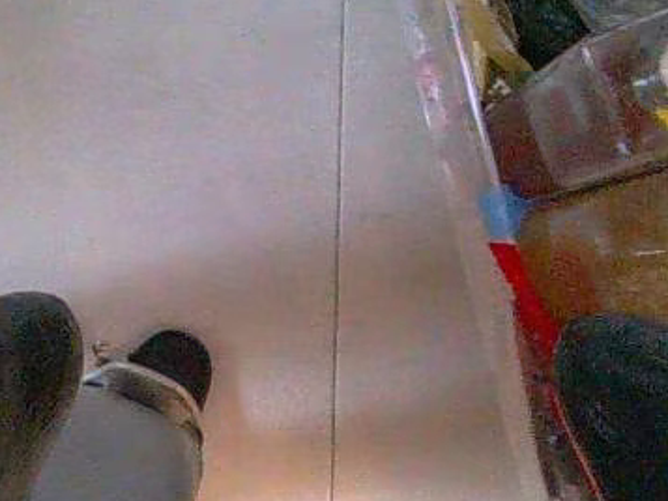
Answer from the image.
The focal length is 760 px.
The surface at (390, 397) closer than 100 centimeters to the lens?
Yes.
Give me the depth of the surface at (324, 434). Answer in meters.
About 0.633 meters.
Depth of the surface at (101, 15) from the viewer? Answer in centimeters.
About 61.9 centimeters.
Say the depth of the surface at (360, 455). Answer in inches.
About 24.8 inches.
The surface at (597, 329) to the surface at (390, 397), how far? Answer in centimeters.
About 54.7 centimeters.
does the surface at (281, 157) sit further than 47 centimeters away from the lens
Yes.
